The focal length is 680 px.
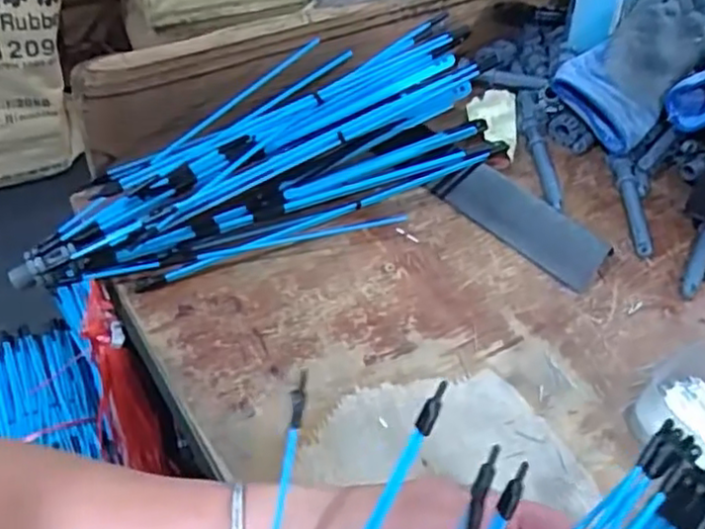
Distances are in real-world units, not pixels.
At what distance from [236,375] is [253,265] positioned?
0.261 feet

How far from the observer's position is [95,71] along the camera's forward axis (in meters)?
0.407

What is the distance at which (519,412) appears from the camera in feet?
1.242

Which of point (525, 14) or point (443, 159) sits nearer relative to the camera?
point (443, 159)

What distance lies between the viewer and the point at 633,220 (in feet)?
1.566

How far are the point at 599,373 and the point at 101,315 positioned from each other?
1.142ft

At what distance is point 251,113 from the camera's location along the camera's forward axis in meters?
0.411

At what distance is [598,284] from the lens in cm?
44.6

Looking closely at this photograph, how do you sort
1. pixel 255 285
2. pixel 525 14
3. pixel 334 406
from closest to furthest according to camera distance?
1. pixel 334 406
2. pixel 255 285
3. pixel 525 14

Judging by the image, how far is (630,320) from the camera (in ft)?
1.404

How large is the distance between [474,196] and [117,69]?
246 millimetres

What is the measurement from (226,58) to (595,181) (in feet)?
0.953

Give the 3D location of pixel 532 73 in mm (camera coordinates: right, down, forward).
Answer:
(158, -168, 586)

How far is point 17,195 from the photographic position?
166.3cm

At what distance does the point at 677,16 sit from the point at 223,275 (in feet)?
1.347

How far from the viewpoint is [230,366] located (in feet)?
1.235

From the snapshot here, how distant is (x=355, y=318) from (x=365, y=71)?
0.159m

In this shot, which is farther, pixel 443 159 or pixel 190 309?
pixel 443 159

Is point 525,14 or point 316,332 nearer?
point 316,332

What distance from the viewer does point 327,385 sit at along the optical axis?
1.231 ft

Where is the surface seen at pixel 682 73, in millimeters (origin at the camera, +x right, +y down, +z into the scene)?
(251, -145, 505)

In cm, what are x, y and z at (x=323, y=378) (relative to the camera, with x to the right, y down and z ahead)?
(-1.6, 6.2, 37.8)

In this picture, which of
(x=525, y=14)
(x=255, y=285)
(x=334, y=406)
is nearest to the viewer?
(x=334, y=406)
